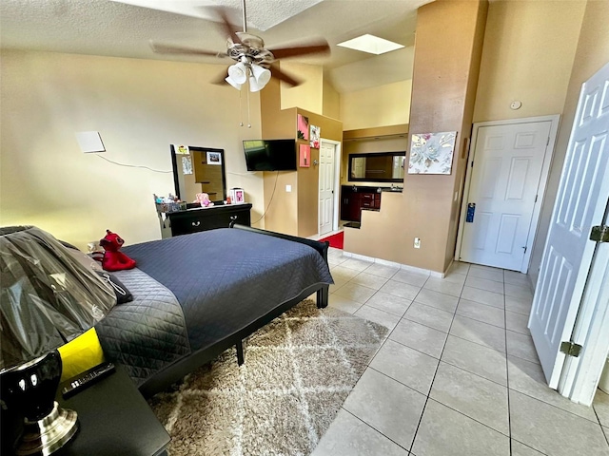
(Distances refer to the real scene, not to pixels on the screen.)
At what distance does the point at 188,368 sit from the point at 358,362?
115 cm

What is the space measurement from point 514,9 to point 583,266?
333cm

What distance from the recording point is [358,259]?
3.88 m

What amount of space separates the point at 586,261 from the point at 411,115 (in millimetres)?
2370

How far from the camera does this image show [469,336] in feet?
6.84

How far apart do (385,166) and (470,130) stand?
280 centimetres

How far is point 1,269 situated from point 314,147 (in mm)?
4467

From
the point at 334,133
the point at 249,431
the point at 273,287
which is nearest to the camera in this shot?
the point at 249,431

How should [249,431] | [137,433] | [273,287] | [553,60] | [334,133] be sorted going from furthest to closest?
[334,133] → [553,60] → [273,287] → [249,431] → [137,433]

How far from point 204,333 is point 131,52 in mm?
3304

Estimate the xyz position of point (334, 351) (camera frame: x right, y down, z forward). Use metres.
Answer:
(0.23, 0.96, 1.92)

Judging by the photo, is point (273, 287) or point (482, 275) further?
point (482, 275)

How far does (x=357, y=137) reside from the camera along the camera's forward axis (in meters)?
5.82

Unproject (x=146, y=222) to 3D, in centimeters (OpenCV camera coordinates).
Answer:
(-221, -7, 342)

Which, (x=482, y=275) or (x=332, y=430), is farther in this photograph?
(x=482, y=275)

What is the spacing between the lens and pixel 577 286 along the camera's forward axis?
4.58 feet

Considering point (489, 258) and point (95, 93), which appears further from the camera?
point (489, 258)

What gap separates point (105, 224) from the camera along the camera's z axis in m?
3.08

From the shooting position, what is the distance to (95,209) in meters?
2.99

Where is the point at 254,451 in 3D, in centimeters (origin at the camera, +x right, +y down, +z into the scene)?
(-25, 113, 124)

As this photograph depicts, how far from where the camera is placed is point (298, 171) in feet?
14.2

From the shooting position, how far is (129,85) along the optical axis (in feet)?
10.0

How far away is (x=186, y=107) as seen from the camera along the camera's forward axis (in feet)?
11.8
